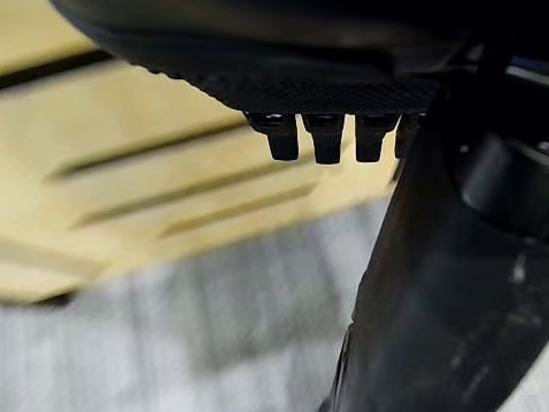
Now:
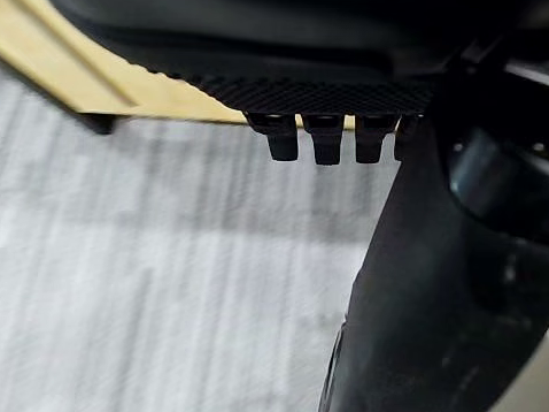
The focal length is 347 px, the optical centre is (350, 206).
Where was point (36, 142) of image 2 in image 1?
out of view
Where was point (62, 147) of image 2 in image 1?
[17, 342]
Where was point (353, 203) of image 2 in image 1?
hidden
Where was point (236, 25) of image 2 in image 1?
on the gripper
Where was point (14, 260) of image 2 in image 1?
out of view
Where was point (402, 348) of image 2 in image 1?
on the gripper
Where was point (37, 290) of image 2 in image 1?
out of view
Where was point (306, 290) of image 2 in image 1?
hidden
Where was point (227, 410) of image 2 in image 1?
out of view
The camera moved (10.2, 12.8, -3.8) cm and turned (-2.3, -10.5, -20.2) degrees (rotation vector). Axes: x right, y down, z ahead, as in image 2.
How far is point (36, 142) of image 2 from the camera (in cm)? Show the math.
In image 1: out of view, so can't triangulate
Depth ≈ 69.8 cm
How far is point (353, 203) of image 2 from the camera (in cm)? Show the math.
In image 1: hidden, so can't triangulate
Depth ≈ 63.9 cm
